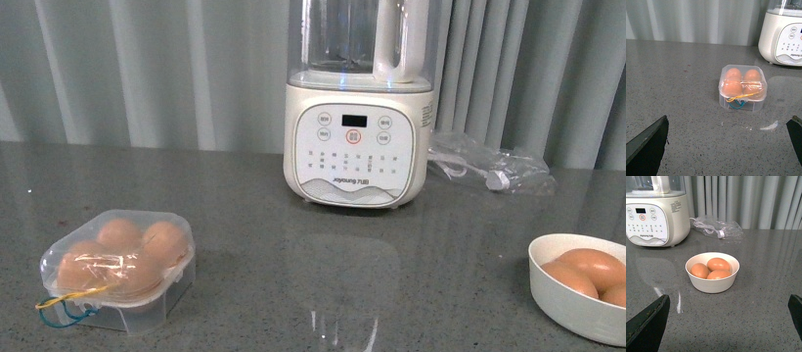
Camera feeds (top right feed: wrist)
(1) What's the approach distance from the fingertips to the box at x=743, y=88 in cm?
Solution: 18.7 cm
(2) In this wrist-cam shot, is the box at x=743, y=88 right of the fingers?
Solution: yep
